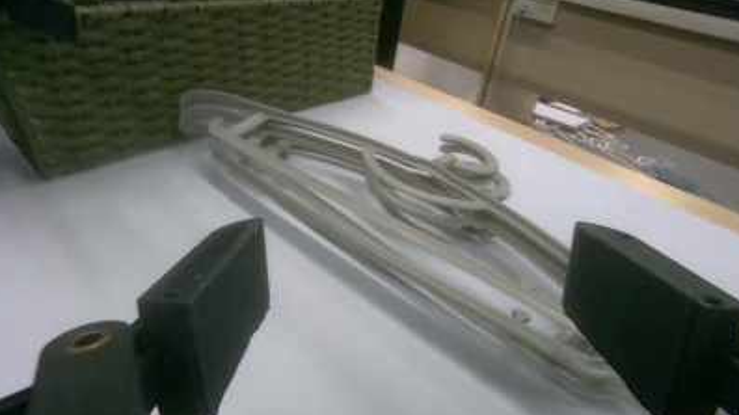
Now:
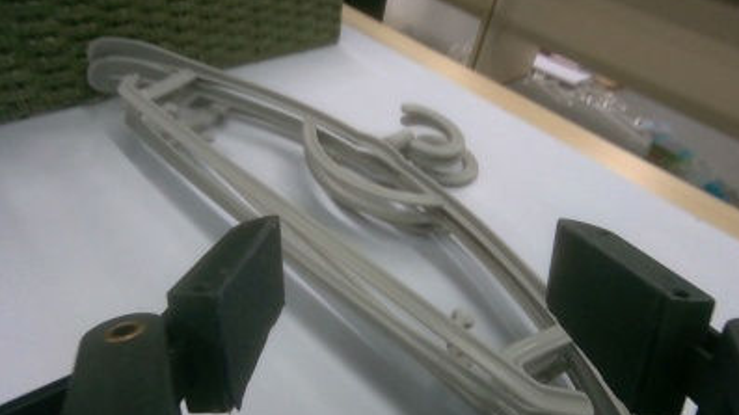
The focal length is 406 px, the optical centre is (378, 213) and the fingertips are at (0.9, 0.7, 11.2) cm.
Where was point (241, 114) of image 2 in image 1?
[301, 150]
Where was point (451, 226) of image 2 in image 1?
[496, 228]
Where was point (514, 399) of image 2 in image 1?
[573, 368]
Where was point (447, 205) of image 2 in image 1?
[495, 209]
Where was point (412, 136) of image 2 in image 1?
[454, 158]
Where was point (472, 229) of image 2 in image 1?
[519, 227]
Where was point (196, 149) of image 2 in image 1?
[278, 173]
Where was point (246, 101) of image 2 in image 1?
[310, 136]
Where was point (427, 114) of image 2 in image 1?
[462, 142]
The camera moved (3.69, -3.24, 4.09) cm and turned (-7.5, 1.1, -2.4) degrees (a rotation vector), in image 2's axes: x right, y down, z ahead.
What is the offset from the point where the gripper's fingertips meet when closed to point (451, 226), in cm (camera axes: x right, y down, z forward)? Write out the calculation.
Same point in image 1: (496, 228)
Lens distortion: small
With the camera's turn undone = (496, 228) rotated by (7.5, -1.1, 2.4) degrees = (488, 180)
Disparity in y = 180 - 226 = -46 px
Pixels from centre = 180 - 213 = -33 px
Depth = (focal length * move down - pixels from centre * move ahead) / disparity = (406 * (-3.24) - (-33) * 4.09) / (-46) = (-1315.44 - (-134.97)) / (-46) = -1180.47 / (-46) = 25.7 cm
Right of the camera = (x - centre x) * depth / focal length = (451 - 378) * 25.7 / 406 = 4.6 cm
Down from the camera = (y - centre y) * depth / focal length = (226 - 213) * 25.7 / 406 = 0.8 cm
From the fingertips = (right, down, depth) - fingertips = (4.6, 0.8, 25.7) - (0.9, 0.7, 11.2) = (3.7, 0.1, 14.5) cm
Between the fingers? no
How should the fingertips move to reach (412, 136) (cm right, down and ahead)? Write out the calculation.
Same point in image 1: (454, 158)
Lens distortion: small
With the camera's turn undone = (454, 158) rotated by (7.5, -1.1, 2.4) degrees = (451, 106)
Disparity in x = 451 - 412 = 39 px
Pixels from centre = 451 - 378 = 73 px
Depth = (focal length * move right - pixels from centre * move ahead) / disparity = (406 * 3.69 - 73 * 4.09) / 39 = (1498.14 - 298.57) / 39 = 1199.57 / 39 = 30.8 cm
Right of the camera = (x - centre x) * depth / focal length = (412 - 378) * 30.8 / 406 = 2.6 cm
Down from the camera = (y - centre y) * depth / focal length = (136 - 213) * 30.8 / 406 = -5.8 cm
From the fingertips = (right, down, depth) - fingertips = (2.6, -5.8, 30.8) - (0.9, 0.7, 11.2) = (1.7, -6.5, 19.6) cm
Between the fingers? no
